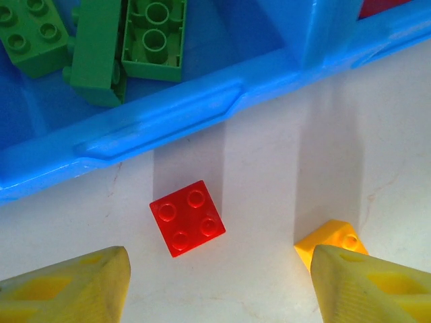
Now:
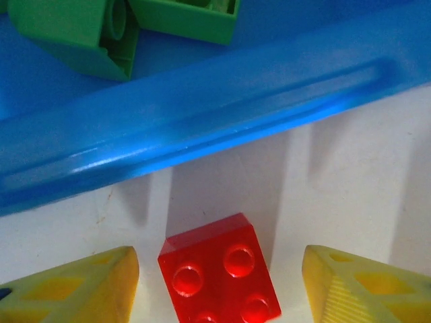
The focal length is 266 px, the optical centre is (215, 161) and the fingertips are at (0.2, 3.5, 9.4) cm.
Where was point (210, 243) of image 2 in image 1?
[179, 191]
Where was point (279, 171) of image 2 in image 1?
[219, 154]
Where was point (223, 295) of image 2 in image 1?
[189, 219]
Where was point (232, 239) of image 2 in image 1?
[191, 188]
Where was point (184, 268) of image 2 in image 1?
[164, 205]
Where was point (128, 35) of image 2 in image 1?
[121, 81]
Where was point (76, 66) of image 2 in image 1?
[93, 100]
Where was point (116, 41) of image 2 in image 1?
[115, 85]
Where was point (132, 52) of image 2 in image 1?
[123, 90]
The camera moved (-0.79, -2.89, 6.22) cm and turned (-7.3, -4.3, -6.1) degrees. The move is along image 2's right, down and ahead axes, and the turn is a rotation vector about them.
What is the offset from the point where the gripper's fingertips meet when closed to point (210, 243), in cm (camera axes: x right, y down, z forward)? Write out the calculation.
Match in image 1: (179, 191)
Lens distortion: small
With the camera's turn undone = (179, 191) rotated by (7.3, 4.3, 6.1) degrees = (198, 154)
Shift in y = 154 - 243 = -89 px
Pixels from centre = 154 - 161 = -7 px
Depth = (focal length · move down - pixels from centre · move ahead) / shift = (266 · (-2.89) - (-7) · 6.22) / (-89) = (-768.74 - (-43.54)) / (-89) = -725.2 / (-89) = 8.1 cm
Right of the camera = (x - centre x) · depth / focal length = (210 - 215) · 8.1 / 266 = -0.2 cm
Down from the camera = (y - centre y) · depth / focal length = (243 - 161) · 8.1 / 266 = 2.5 cm
Offset = (right, down, depth) - fingertips = (-0.2, 2.5, 8.1) - (0.2, 3.5, 9.4) = (-0.4, -1.0, -1.3) cm
Would closing now pinch that exact spot? maybe
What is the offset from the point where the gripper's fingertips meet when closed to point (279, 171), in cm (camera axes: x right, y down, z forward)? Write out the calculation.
Match in image 1: (219, 154)
Lens distortion: small
With the camera's turn undone = (219, 154) rotated by (7.3, 4.3, 6.1) degrees = (242, 121)
Shift in y = 121 - 171 = -50 px
Pixels from centre = 121 - 161 = -40 px
Depth = (focal length · move down - pixels from centre · move ahead) / shift = (266 · (-2.89) - (-40) · 6.22) / (-50) = (-768.74 - (-248.8)) / (-50) = -519.94 / (-50) = 10.4 cm
Right of the camera = (x - centre x) · depth / focal length = (279 - 215) · 10.4 / 266 = 2.5 cm
Down from the camera = (y - centre y) · depth / focal length = (171 - 161) · 10.4 / 266 = 0.4 cm
Offset = (right, down, depth) - fingertips = (2.5, 0.4, 10.4) - (0.2, 3.5, 9.4) = (2.3, -3.1, 1.0) cm
Would closing now pinch that exact spot? no
